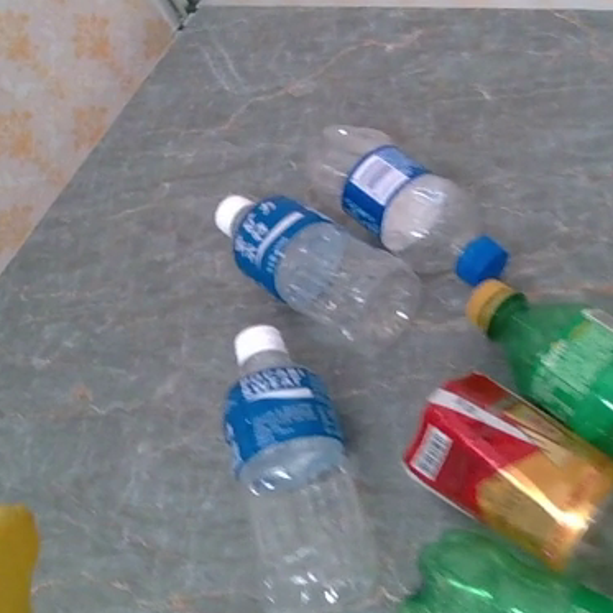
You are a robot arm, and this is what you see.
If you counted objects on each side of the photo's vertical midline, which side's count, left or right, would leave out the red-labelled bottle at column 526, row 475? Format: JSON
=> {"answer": "left"}
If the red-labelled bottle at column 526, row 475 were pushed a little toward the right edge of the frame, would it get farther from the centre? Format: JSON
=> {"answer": "yes"}
